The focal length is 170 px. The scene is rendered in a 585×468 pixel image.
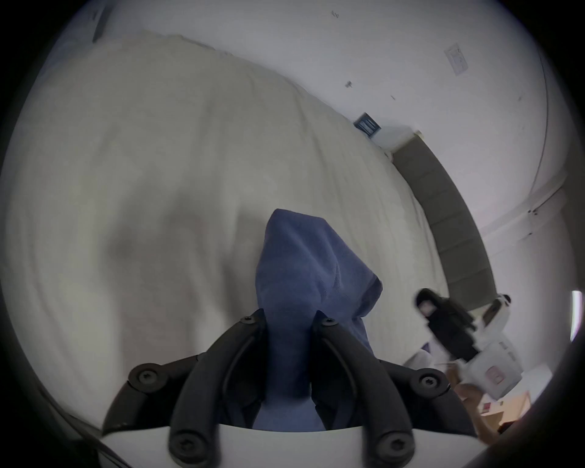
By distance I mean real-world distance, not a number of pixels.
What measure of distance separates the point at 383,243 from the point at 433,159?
910 mm

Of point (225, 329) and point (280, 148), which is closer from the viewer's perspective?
point (225, 329)

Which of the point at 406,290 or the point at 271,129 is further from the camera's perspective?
the point at 406,290

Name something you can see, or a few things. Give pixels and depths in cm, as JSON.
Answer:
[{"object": "blue cloth", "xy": [301, 270], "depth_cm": 12.1}]

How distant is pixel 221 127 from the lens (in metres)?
0.22

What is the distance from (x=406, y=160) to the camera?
943 millimetres

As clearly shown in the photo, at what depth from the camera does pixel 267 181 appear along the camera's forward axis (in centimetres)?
23.3

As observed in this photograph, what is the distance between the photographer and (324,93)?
2.531 feet

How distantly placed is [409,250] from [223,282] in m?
0.56

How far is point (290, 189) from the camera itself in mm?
255

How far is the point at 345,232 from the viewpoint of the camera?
0.30 m

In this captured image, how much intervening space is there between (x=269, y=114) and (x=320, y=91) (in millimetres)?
742

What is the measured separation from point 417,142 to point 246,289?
4.430 ft

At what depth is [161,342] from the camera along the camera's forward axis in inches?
3.71

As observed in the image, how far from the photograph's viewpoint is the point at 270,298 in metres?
0.11

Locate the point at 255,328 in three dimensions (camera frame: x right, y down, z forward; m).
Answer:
(-0.019, 0.048, 0.080)

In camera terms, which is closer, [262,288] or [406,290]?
[262,288]

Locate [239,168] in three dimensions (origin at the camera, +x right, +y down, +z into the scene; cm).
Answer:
(-7.0, -8.7, 21.1)
